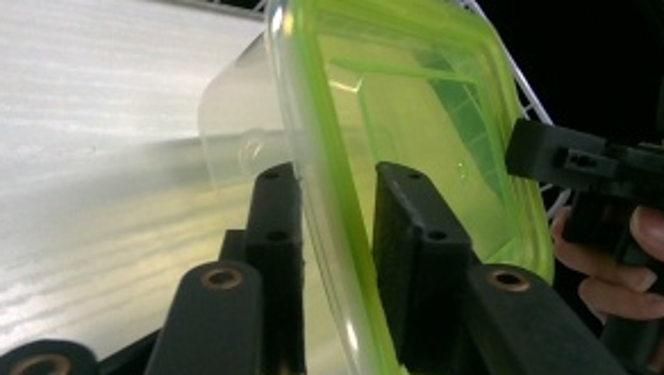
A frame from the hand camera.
Is the surface at column 651, row 244 less than 0.1 meters out from the lens? Yes or no?
no
Now determine: the surface at column 376, row 364 or the surface at column 226, row 351, which is farther from the camera?
surface at column 376, row 364
Could you figure out which of the surface at column 299, row 21 and the surface at column 460, row 105 is farther away?
surface at column 460, row 105
Going by depth from the camera, is the surface at column 37, row 280 the nearer one relative to the surface at column 599, row 160? Yes or no?
no
